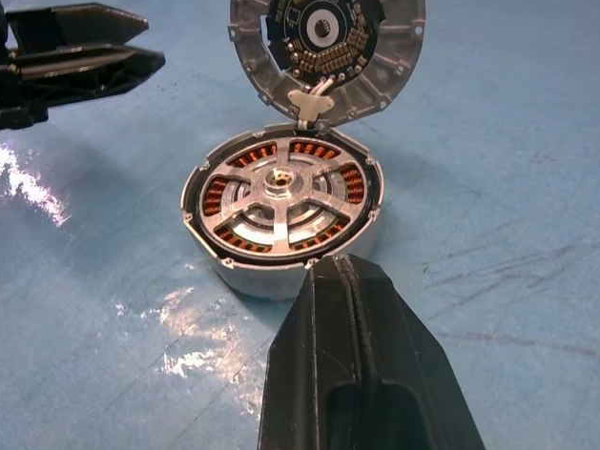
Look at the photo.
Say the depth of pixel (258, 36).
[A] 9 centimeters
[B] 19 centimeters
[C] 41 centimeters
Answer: B
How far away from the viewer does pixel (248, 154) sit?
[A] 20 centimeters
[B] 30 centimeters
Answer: A
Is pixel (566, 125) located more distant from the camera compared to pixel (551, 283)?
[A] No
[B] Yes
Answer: B
